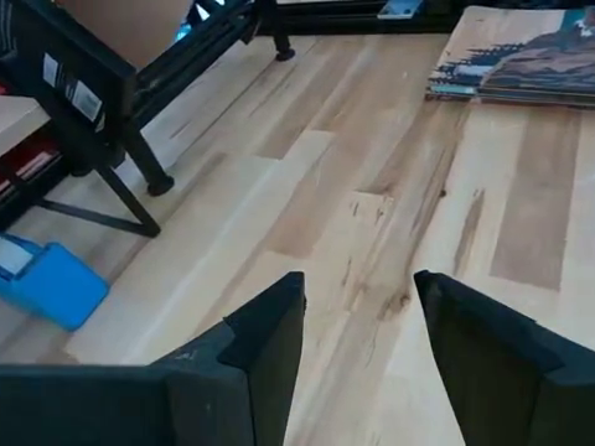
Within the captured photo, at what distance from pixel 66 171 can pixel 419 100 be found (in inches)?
17.02

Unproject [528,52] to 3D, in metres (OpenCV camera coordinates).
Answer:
(0.231, -0.170, 0.385)

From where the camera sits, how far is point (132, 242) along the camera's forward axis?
39.5 cm

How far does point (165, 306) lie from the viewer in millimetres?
329

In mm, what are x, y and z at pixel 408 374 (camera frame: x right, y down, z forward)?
(68, 93, 240)

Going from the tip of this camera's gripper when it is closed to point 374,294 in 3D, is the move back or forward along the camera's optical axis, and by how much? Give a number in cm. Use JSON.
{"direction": "forward", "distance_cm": 17.5}

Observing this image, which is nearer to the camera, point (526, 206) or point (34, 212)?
point (526, 206)

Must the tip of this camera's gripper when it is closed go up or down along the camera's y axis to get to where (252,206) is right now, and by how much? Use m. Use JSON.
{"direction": "up", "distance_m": 0.036}

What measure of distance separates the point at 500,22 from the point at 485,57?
7.1 centimetres

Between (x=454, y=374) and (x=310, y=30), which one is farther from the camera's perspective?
(x=310, y=30)

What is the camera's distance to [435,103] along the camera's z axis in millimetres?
415

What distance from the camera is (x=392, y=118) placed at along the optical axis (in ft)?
1.371

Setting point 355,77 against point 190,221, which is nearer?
point 190,221

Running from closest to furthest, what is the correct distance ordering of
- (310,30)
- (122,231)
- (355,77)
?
(122,231)
(355,77)
(310,30)

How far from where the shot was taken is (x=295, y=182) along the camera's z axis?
0.389 m

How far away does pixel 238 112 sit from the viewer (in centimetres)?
50.9

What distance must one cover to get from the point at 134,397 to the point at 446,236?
0.293m

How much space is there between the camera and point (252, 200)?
1.276 ft

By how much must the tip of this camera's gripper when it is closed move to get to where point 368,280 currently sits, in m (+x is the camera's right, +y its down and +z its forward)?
(0.036, 0.022, 0.184)

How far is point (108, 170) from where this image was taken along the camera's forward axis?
0.334 metres

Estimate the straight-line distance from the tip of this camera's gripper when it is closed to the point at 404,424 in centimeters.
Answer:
15.4

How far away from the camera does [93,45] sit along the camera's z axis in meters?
0.321

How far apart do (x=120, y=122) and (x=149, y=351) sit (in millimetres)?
202

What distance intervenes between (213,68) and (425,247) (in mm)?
464

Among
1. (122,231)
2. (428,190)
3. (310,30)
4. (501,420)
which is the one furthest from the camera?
(310,30)

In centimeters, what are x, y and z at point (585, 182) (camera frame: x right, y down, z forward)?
(22.5, -3.2, 29.8)

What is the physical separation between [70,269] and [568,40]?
501 mm
